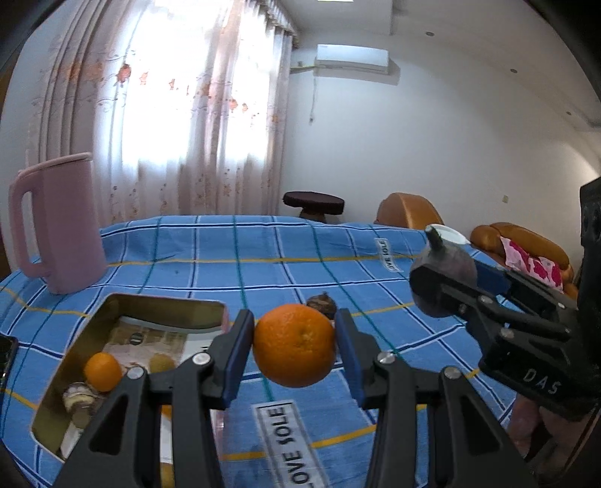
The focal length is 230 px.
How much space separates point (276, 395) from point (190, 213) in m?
1.378

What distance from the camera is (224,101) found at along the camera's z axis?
127.7cm

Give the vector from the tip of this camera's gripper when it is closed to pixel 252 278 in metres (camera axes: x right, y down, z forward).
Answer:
(-0.065, -0.001, 0.229)

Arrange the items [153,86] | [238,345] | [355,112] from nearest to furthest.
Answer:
[238,345] → [153,86] → [355,112]

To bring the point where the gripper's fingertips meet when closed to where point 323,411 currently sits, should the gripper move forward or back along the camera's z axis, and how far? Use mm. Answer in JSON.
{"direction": "forward", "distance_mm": 35}

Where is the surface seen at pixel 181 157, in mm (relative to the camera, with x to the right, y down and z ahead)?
(-675, -603, 1178)

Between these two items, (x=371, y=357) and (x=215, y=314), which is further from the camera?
(x=215, y=314)

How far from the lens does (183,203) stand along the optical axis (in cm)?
129.4

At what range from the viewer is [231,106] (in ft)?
4.602

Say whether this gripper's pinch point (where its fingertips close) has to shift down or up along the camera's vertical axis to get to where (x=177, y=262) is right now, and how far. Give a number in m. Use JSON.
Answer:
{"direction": "up", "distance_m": 0.025}

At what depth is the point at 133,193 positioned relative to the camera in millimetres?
898

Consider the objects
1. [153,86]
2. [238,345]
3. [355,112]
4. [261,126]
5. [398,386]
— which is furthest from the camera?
[355,112]

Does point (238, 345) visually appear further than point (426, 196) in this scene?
No

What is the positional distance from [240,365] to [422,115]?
282.4 centimetres

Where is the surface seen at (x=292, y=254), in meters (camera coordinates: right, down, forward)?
(-0.003, -0.004, 0.429)

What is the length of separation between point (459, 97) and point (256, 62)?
226.5 centimetres

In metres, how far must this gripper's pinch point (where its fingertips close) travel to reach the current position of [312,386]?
0.108

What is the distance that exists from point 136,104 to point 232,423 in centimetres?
123.2

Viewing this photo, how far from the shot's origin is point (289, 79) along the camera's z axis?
2.118 m

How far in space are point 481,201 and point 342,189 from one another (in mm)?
1773

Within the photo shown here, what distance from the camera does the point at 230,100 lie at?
135.8cm

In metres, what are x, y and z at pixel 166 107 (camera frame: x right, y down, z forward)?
(-0.684, -0.805, 0.907)

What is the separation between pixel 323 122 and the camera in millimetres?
2258

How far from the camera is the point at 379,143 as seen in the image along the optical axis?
2.178 metres

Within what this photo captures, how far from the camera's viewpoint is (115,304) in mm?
202

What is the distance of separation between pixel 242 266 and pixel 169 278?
0.125m

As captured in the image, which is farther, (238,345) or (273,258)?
(273,258)
